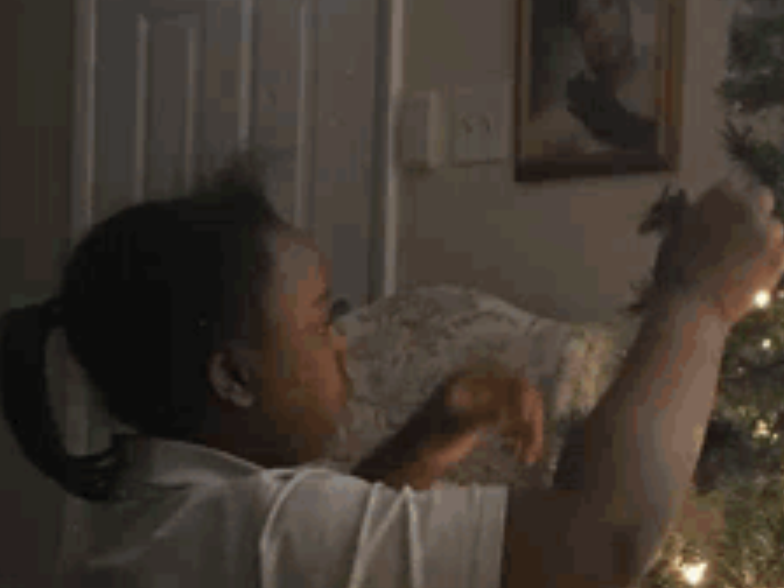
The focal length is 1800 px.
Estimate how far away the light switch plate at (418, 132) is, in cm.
319.7
